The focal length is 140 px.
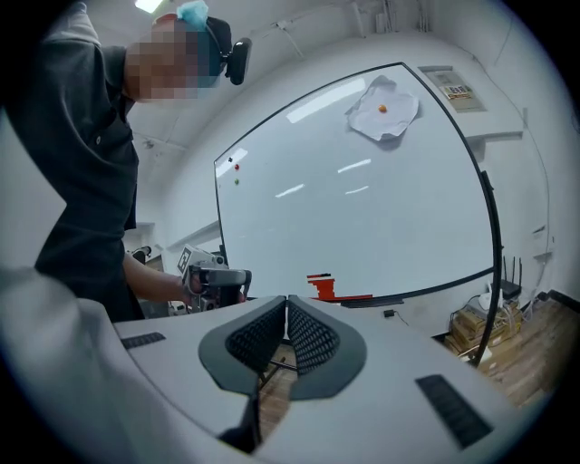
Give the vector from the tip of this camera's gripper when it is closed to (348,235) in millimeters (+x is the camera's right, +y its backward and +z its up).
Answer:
(203, -332, 37)

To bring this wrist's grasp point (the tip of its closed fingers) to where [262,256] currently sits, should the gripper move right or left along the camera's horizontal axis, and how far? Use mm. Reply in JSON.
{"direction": "left", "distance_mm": 122}

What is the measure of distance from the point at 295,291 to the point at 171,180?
323.3cm

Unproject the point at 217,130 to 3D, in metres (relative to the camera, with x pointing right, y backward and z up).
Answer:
(-0.948, -1.437, 1.322)

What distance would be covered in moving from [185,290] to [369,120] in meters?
0.719

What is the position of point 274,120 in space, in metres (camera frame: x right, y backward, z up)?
(-0.078, -0.562, 0.536)

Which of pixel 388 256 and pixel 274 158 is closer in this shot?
pixel 388 256

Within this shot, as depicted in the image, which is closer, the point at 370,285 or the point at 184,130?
the point at 370,285

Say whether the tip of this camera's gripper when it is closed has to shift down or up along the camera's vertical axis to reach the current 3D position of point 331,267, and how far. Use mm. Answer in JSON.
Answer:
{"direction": "down", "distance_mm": 81}

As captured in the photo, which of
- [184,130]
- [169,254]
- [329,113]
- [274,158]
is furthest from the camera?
[169,254]

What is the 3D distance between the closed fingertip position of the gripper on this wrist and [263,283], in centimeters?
57.1

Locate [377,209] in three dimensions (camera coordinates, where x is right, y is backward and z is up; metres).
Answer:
(0.278, -0.389, 0.066)

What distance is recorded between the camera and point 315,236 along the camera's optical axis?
19.50 inches

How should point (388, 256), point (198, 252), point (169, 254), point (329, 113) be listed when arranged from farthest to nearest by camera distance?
point (169, 254) > point (329, 113) > point (388, 256) > point (198, 252)

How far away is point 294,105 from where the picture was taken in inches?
19.95

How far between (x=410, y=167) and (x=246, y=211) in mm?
687

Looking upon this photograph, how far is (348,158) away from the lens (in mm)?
422

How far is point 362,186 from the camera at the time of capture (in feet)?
1.338

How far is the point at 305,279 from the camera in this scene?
518 mm

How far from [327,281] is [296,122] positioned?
0.668 meters

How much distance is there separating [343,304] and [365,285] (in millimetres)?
106

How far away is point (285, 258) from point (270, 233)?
127mm

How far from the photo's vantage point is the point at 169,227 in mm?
2294

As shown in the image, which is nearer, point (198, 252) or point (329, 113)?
point (198, 252)

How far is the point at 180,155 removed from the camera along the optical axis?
193.5cm

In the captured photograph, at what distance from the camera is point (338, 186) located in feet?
1.463

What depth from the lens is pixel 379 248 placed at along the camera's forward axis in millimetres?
391
